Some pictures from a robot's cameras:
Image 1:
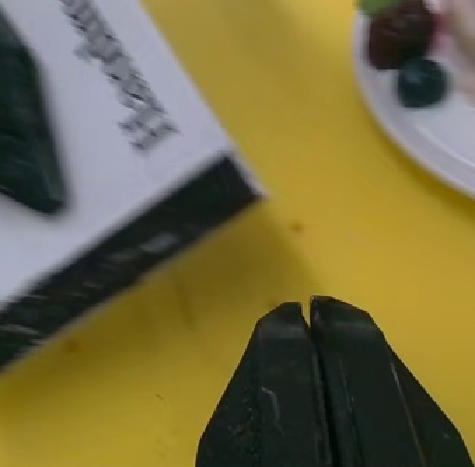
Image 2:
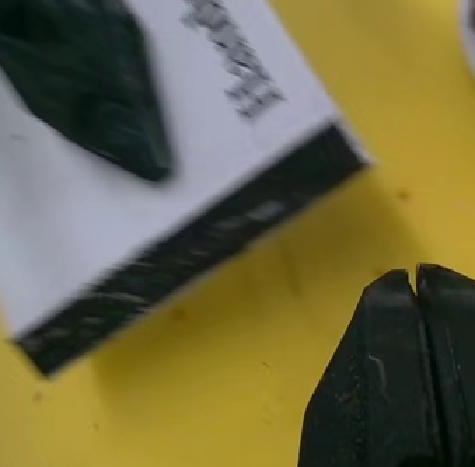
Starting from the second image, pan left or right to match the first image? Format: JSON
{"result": "right"}
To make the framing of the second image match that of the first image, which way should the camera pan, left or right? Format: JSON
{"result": "right"}
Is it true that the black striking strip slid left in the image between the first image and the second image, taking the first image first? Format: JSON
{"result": "no"}
